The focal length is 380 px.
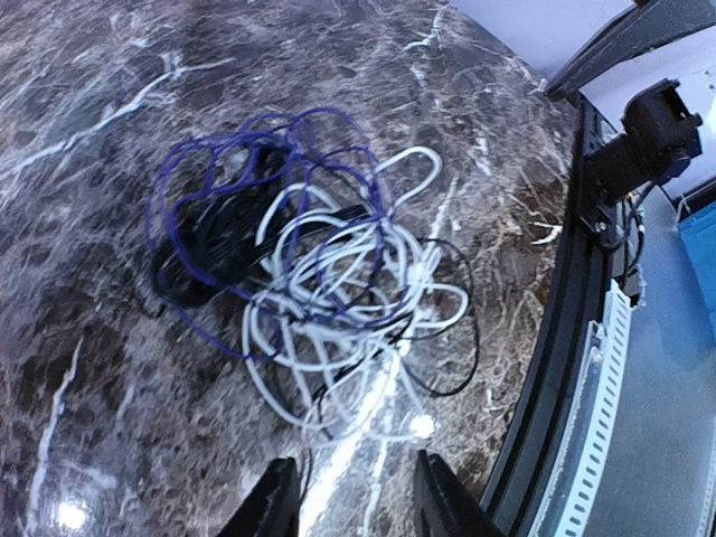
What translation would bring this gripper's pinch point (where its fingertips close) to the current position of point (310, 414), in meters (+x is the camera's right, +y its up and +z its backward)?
(-0.022, -0.020, -0.096)

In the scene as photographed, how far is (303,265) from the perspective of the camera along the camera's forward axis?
20.0 centimetres

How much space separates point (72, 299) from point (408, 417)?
0.636ft

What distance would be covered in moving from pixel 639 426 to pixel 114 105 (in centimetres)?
52.0

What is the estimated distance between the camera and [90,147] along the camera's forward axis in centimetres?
18.8

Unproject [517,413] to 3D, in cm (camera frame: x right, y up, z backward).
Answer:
(11.7, -9.9, -23.6)

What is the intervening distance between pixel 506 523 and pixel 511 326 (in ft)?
0.46

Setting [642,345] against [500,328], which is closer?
[500,328]

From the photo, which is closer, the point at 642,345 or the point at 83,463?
the point at 83,463

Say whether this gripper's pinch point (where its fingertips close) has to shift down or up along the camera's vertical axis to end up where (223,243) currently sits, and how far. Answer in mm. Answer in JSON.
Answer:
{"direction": "up", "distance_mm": 66}

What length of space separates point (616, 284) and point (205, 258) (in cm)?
39.1

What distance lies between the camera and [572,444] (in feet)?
0.80

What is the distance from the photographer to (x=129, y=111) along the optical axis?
20.5cm

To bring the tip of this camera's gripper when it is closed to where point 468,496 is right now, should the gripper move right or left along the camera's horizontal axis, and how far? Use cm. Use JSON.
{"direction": "right", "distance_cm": 2.3}

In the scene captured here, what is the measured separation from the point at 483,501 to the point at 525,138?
0.34 m

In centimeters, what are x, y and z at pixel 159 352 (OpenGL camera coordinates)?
(-9.3, -4.1, -17.0)

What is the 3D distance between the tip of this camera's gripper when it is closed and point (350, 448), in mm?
105

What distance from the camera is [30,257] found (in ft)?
0.51

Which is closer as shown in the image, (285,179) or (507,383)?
(285,179)

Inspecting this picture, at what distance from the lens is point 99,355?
0.16 m

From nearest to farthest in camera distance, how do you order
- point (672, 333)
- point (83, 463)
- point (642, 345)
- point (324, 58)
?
point (83, 463) < point (324, 58) < point (642, 345) < point (672, 333)

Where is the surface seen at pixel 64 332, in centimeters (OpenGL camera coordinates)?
(-14.2, -3.1, -15.3)

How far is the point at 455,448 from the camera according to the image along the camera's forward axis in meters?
0.21

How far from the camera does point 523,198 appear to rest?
0.32m

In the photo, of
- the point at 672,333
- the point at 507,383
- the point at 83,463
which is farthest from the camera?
the point at 672,333

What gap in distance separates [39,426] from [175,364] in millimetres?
81

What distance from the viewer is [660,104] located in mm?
267
